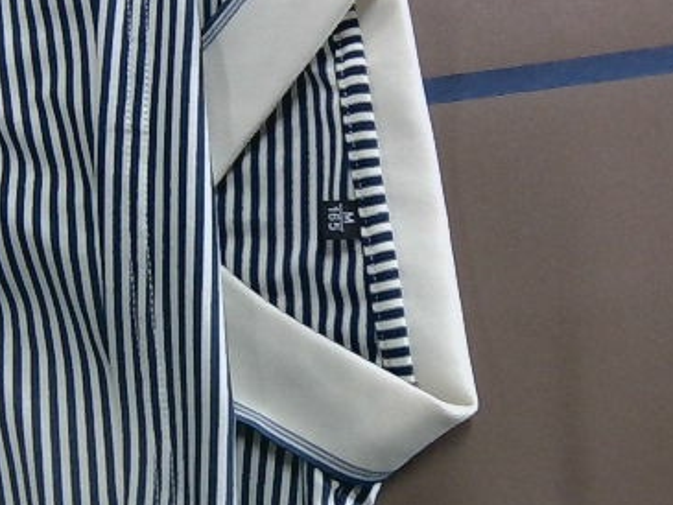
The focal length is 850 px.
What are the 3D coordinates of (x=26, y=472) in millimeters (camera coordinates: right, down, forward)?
(-111, 79, 303)

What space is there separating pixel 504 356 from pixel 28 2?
220 millimetres

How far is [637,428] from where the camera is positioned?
0.29 m

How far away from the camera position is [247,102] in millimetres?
307

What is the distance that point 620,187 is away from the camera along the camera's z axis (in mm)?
298

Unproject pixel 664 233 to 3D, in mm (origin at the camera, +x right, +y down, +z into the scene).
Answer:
(113, -7, 295)

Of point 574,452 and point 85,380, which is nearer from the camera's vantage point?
point 574,452

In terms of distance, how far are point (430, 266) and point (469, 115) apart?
0.06 metres

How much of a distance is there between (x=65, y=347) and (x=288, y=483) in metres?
0.10

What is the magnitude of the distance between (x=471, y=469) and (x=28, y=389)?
16.1 centimetres

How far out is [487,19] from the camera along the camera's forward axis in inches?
12.19

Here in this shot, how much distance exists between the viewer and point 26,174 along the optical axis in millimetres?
318

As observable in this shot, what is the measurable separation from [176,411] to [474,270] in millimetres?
116

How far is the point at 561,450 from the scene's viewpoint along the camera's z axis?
0.29 meters

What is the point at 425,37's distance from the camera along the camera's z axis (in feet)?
1.02

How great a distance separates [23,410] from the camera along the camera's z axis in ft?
1.00

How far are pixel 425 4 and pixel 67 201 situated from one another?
0.15m

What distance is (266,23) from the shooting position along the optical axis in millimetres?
306

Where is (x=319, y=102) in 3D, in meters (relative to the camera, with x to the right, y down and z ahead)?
(-0.006, -0.053, 0.304)
